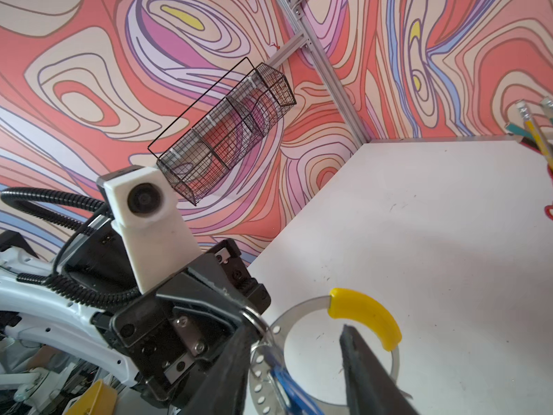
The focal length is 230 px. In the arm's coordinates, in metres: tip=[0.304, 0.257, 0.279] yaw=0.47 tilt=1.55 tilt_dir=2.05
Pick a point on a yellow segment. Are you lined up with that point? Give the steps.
Yellow segment: pixel (353, 306)
Where the gripper would land, going straight down: below the image
Gap right in the image ~ 0.019 m
Gap up in the image ~ 0.028 m
Image right, in the arm's axes = (cos(yaw), sin(yaw)) = (cos(0.47), sin(0.47)) = (0.892, 0.453)
Image up, in the arm's axes = (-sin(yaw), cos(yaw)) = (-0.453, 0.892)
Move = gap right * image right + gap up * image up = 0.019 * (0.892, 0.453) + 0.028 * (-0.453, 0.892) = (0.004, 0.034) m
New position = tip + move = (0.304, 0.257) + (0.004, 0.034) = (0.308, 0.291) m
Distance to move = sqrt(0.004**2 + 0.034**2) = 0.034 m
Lined up (within 0.02 m)? 0.034 >= 0.02, so no
